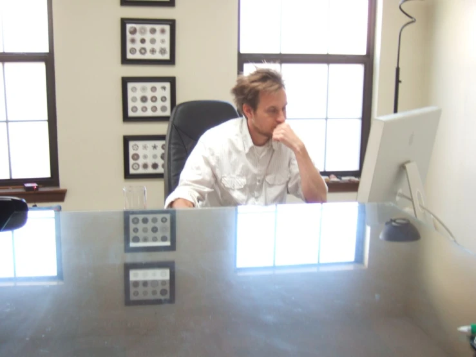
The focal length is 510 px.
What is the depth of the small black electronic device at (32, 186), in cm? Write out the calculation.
Edge pixels: (23, 187), (38, 186)
True size ≈ 9.0 cm
Apparent size = sqrt((38 - 23)^2 + (187 - 186)^2) = 15 px
Depth = focal length * true size / apparent size = 510 * 9.0 / 15 = 306.0 cm
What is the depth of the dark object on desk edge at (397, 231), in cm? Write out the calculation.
Edge pixels: (379, 235), (420, 235)
True size ≈ 10.4 cm
Apparent size = 420 - 379 = 41 px
Depth = focal length * true size / apparent size = 510 * 10.4 / 41 = 129.4 cm
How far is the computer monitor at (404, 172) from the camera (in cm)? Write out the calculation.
Edge pixels: (427, 106), (427, 222)
True size ≈ 33.8 cm
Apparent size = 222 - 106 = 116 px
Depth = focal length * true size / apparent size = 510 * 33.8 / 116 = 148.6 cm
